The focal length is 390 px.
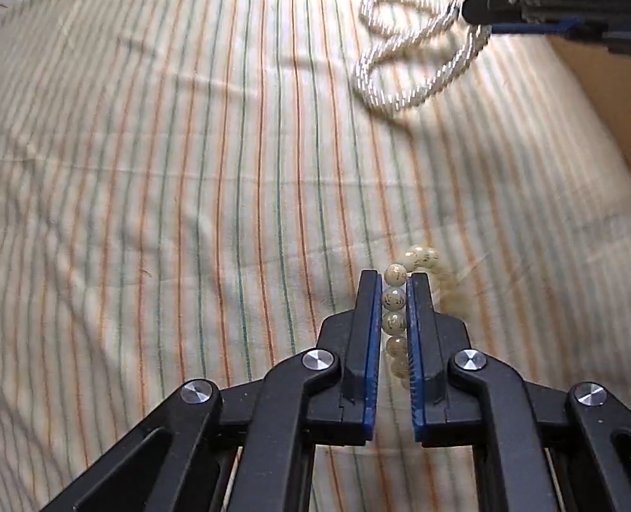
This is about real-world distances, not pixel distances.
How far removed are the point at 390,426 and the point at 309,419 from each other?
90 millimetres

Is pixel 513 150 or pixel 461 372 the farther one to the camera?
pixel 513 150

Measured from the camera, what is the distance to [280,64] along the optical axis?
19.4cm

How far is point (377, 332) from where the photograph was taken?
94 mm

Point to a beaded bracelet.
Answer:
(421, 266)

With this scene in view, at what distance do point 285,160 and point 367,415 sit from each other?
0.432 ft

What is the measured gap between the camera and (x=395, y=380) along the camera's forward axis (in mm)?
154

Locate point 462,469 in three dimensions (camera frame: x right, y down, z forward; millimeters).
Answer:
(56, 95, 142)

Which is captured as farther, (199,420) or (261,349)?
(261,349)

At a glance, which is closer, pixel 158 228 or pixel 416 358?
pixel 416 358

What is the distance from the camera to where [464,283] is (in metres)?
0.165

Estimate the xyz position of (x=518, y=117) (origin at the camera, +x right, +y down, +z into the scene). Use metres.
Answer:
(0.115, -0.077, 0.191)

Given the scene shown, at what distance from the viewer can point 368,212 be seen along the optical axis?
172mm

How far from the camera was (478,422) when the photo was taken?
0.066 meters

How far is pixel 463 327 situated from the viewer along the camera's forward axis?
92mm

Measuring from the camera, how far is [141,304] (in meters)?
0.157

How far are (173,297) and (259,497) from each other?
12.2cm

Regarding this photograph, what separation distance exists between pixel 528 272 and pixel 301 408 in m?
0.143
